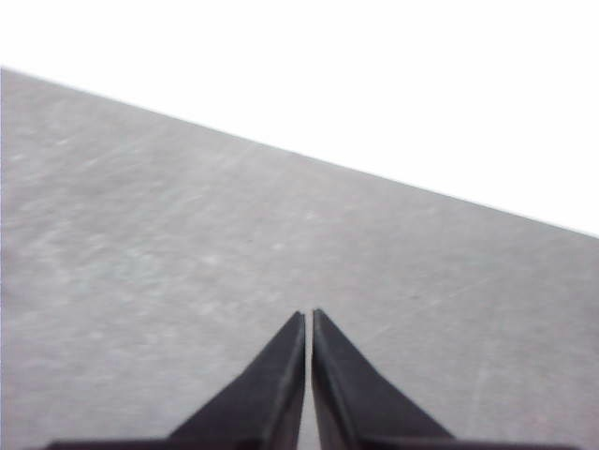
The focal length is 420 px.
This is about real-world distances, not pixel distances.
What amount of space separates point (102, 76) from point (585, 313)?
90.2 cm

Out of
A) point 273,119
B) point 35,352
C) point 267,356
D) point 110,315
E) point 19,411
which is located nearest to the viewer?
point 267,356

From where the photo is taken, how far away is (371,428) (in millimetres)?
69

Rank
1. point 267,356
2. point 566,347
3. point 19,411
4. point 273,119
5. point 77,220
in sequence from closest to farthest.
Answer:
point 267,356
point 19,411
point 566,347
point 77,220
point 273,119

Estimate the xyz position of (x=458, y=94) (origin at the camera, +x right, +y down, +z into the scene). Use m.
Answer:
(0.233, -0.200, 0.659)

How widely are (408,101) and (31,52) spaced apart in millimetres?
750

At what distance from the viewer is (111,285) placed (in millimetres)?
461

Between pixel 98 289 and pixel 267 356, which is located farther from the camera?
pixel 98 289

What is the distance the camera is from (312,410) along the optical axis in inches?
15.00

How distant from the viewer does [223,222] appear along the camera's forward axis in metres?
0.581

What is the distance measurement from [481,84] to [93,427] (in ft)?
2.120

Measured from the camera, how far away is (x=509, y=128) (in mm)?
662

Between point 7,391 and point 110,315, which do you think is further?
point 110,315

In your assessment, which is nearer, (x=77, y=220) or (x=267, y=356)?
(x=267, y=356)

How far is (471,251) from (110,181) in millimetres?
534

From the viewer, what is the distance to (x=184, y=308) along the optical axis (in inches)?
17.76

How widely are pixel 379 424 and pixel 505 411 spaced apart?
16.26 inches

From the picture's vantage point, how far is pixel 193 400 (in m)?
0.371

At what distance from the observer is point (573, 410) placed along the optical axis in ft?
1.389

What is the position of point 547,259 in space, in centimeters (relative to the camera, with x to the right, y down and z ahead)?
(35.6, 5.3, 63.1)

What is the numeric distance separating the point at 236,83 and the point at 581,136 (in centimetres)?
56.3

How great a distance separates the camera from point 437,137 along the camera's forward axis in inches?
27.56

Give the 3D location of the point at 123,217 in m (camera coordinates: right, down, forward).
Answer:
(-0.243, -0.009, 0.559)
